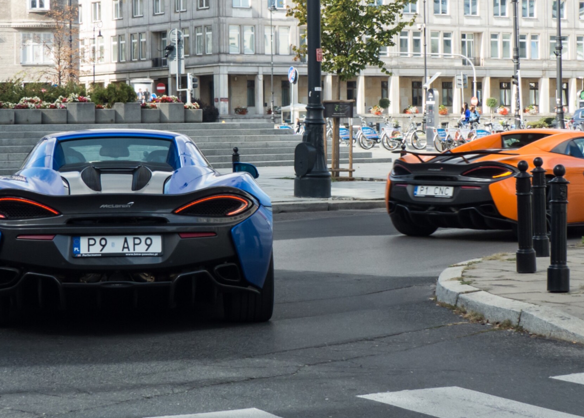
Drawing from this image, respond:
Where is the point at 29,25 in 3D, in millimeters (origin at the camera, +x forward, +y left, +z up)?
(69072, 15858, 11050)

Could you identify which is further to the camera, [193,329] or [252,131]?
[252,131]

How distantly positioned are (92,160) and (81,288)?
1290 mm

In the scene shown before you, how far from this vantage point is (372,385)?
5.41 m

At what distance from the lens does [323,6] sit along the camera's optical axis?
30.1 m

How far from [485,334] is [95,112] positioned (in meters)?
24.8

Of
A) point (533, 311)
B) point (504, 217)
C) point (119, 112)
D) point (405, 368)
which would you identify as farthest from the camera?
point (119, 112)

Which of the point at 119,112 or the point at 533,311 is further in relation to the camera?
the point at 119,112

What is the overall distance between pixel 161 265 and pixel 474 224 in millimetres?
6220

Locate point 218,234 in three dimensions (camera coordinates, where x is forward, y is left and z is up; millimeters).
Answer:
(6663, 426, -146)

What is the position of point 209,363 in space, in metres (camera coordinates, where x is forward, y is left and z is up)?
(5.96, 0.43, -0.80)

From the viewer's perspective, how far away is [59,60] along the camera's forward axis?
64.6 meters

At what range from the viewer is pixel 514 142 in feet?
42.8

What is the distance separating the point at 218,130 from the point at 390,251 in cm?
2019

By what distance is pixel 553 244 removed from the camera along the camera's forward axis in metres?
7.79

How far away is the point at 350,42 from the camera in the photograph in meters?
29.0

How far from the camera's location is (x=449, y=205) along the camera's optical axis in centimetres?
1221

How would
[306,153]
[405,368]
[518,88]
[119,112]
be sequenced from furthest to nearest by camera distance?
[518,88] > [119,112] > [306,153] > [405,368]

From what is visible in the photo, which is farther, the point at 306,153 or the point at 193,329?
the point at 306,153

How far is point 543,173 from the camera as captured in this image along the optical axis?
981 cm

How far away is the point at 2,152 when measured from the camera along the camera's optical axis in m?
27.5

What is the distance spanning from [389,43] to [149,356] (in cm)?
2427

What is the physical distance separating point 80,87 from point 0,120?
15.9 ft
